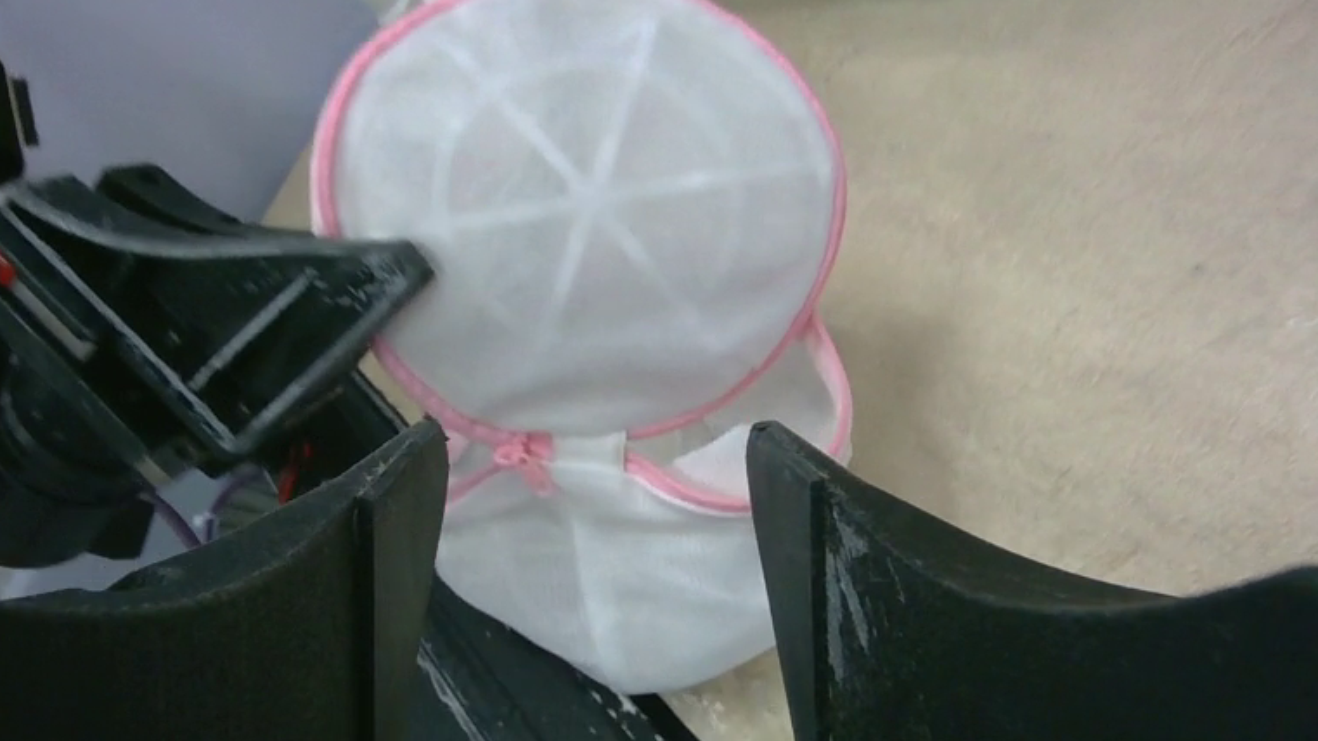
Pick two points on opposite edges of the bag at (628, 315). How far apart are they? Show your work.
Real size ~ 14.1 cm
Endpoints: (411, 395), (839, 239)
Size in pixels = sqrt((839 - 411)**2 + (395 - 239)**2) = 456 px
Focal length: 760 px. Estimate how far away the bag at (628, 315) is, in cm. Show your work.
Distance = focal length * real size / size in pixels = 760 * 14.1 / 456 = 23.5 cm
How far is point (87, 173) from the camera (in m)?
0.613
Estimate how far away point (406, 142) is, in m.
0.216
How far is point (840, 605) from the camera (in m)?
0.093
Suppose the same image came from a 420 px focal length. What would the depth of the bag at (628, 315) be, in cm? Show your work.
Distance = focal length * real size / size in pixels = 420 * 14.1 / 456 = 13.0 cm
